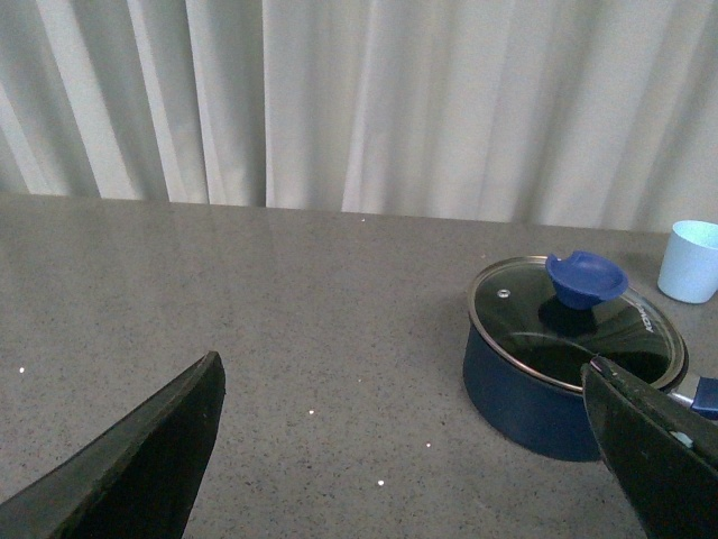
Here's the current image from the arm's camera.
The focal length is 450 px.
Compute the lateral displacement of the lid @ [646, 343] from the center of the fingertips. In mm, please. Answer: 222 millimetres right.
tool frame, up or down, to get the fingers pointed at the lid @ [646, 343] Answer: Down.
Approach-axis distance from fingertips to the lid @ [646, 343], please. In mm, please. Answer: 202 millimetres.
